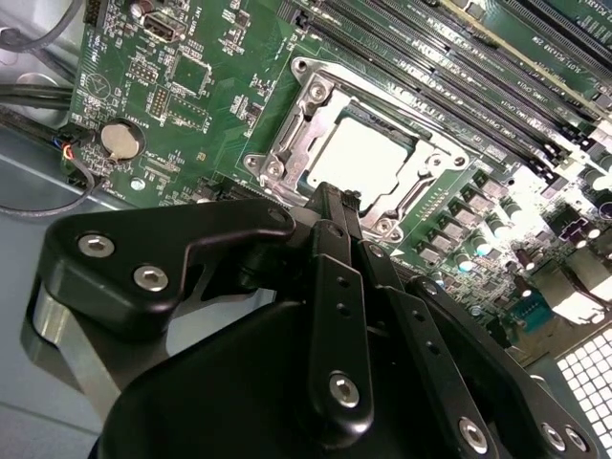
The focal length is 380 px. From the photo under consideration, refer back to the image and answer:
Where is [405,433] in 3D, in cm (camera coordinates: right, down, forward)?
(1.9, 3.8, 6.9)

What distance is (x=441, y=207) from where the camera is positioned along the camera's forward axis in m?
0.212

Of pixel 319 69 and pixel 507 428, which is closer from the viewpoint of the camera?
pixel 507 428

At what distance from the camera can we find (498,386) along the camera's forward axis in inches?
3.58

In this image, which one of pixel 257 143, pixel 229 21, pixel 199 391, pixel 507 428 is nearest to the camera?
pixel 199 391

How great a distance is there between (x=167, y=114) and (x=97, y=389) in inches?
6.23

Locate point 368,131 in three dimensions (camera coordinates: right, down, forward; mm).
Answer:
(31, -47, 184)

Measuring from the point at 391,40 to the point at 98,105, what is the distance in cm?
14.8

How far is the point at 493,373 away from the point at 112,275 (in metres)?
0.090

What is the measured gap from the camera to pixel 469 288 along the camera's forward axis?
9.61 inches

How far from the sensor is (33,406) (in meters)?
0.132

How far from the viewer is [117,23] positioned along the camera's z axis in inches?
6.74

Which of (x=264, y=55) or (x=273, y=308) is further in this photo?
(x=264, y=55)

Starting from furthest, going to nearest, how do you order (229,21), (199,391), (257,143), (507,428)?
(257,143) → (229,21) → (507,428) → (199,391)

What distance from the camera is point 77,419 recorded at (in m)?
0.136

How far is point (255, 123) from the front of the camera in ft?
0.633

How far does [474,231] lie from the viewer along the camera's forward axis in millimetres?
220

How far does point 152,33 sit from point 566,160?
0.203 meters

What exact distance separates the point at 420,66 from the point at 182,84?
0.113 meters

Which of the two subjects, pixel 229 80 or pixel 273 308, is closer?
pixel 273 308

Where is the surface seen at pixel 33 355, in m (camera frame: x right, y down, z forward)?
(-0.057, 0.027, 0.079)

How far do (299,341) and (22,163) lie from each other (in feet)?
0.701

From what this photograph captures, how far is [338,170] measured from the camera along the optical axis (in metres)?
0.196
